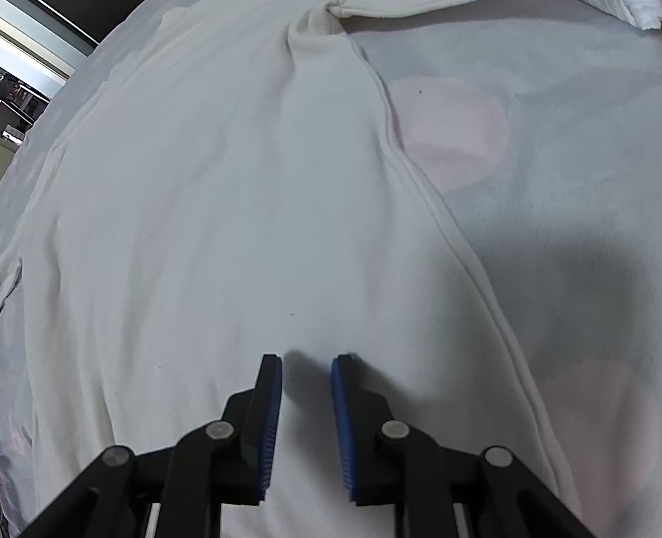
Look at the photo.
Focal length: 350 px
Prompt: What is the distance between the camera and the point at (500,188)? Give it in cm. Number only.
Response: 11.9

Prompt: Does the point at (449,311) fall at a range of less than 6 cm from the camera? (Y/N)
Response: N

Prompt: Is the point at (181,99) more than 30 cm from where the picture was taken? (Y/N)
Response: N

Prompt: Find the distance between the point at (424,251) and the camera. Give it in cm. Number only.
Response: 12.3

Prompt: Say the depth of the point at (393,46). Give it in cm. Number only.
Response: 16.1

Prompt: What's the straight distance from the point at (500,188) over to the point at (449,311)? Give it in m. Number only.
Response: 0.052

